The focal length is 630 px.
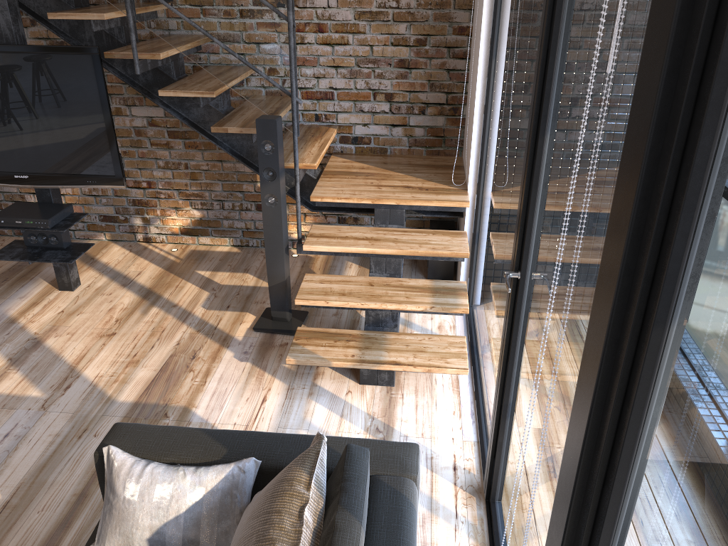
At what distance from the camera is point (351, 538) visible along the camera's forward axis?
151 centimetres

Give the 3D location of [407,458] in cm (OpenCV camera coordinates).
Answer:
(13, 53, 189)

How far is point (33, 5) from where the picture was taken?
3.61 meters

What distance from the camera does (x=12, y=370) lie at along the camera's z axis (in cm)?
328

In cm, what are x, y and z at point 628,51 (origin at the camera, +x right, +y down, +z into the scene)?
(46, -40, 110)

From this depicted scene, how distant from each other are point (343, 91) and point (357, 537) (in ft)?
10.5

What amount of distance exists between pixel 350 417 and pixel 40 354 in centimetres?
176

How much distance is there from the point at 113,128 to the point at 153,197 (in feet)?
4.07

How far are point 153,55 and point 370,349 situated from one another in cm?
187

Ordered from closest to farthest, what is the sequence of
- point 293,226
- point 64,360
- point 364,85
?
point 64,360 → point 364,85 → point 293,226

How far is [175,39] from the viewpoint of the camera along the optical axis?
3.13m

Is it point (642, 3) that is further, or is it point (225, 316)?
point (225, 316)

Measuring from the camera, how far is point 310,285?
335 cm

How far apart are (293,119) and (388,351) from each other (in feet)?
4.16

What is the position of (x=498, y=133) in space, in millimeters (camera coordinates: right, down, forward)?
(602, -668, 2817)

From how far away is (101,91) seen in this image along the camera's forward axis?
3288 mm

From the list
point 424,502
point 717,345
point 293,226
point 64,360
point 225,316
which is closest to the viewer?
point 717,345

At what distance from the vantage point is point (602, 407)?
1.03m

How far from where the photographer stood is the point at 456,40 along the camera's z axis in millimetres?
3905

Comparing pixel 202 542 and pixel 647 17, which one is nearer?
pixel 647 17

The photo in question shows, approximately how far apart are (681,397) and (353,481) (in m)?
1.03

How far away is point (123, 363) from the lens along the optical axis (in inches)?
132

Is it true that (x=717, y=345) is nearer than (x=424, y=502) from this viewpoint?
Yes
